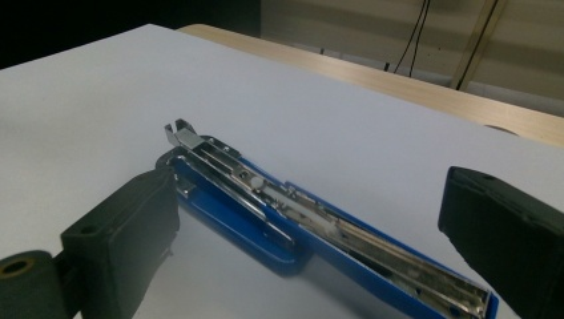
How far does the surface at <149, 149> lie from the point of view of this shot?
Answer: 24.9 centimeters
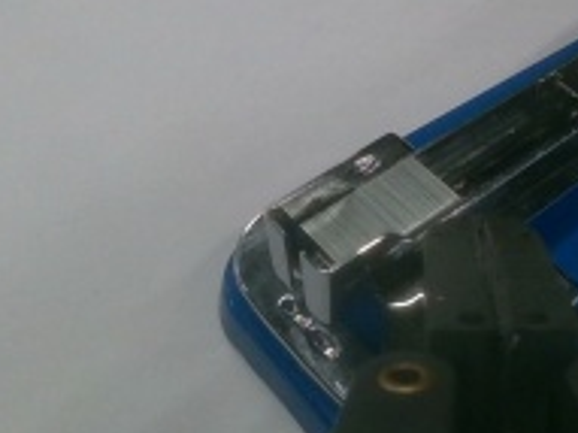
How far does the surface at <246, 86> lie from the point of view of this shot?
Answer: 17.5 centimeters
